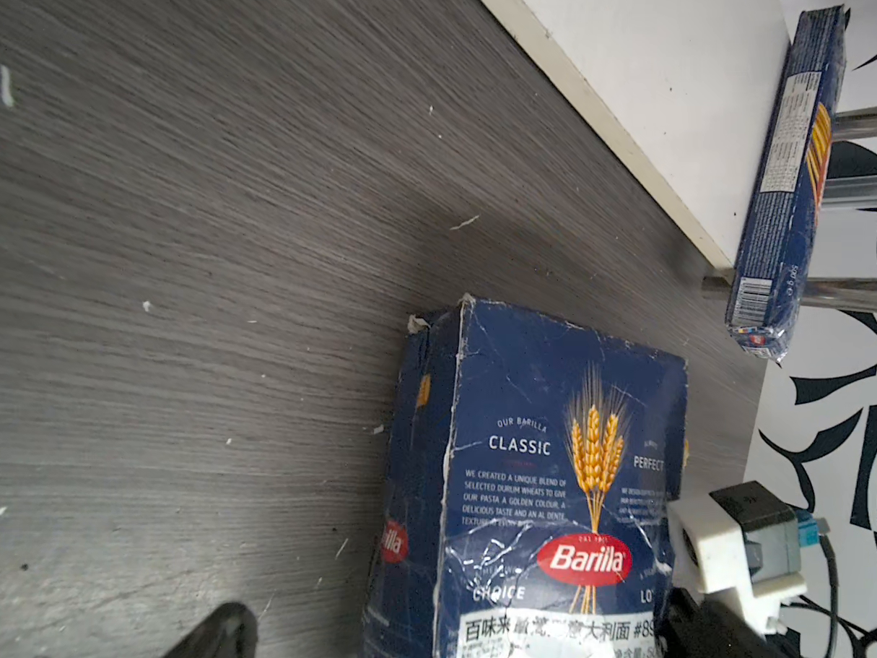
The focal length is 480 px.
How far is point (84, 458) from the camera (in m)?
0.165
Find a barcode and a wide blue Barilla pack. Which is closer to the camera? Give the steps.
Barcode: at (754, 289), depth ≈ 39.3 cm
Wide blue Barilla pack: at (538, 424), depth ≈ 20.6 cm
Compare the depths: 20.6 < 39.3
Closer to the camera: wide blue Barilla pack
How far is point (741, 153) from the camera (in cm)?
38.3
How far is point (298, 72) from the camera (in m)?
0.198
